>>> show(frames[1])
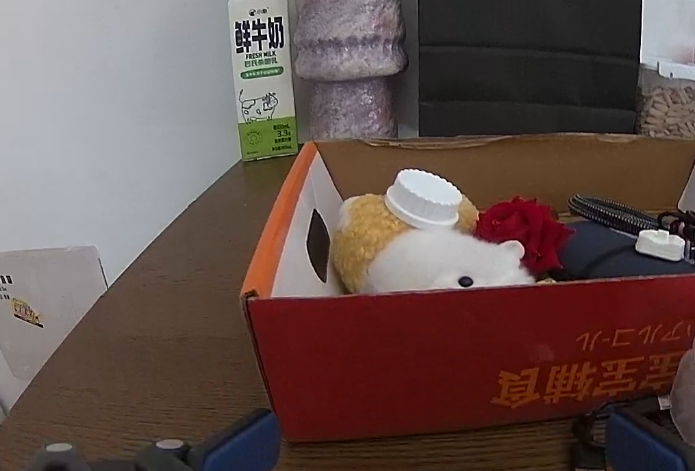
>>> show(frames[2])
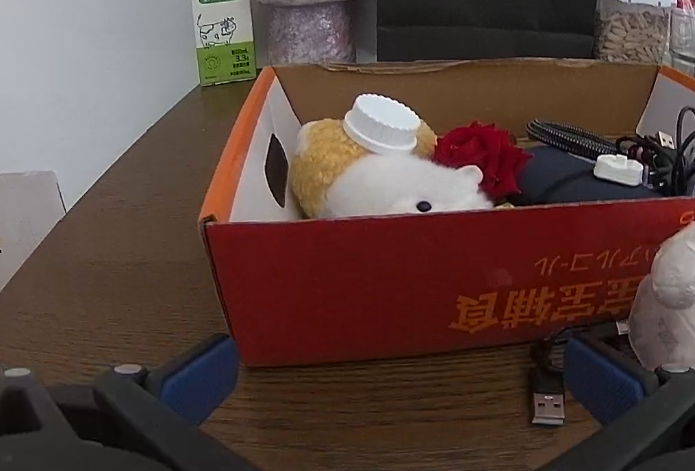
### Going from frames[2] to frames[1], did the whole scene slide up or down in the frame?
down

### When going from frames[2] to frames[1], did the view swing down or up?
up

